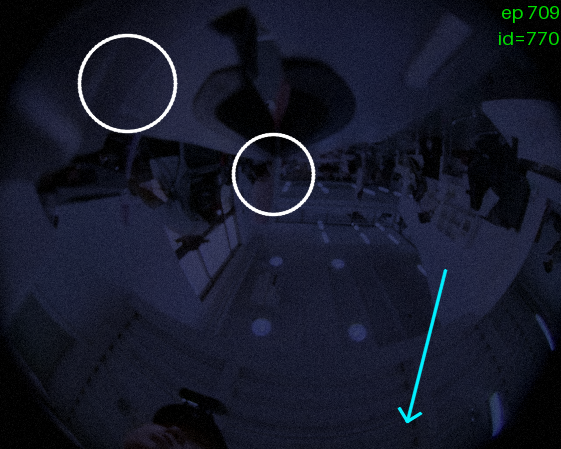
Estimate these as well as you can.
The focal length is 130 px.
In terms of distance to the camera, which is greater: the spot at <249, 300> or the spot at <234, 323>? spot at <249, 300>
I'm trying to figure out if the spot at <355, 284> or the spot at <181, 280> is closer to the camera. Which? spot at <181, 280>
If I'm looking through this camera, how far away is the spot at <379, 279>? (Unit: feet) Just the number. 15.9
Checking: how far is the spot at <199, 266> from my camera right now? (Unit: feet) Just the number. 11.2
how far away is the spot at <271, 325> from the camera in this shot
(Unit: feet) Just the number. 12.7
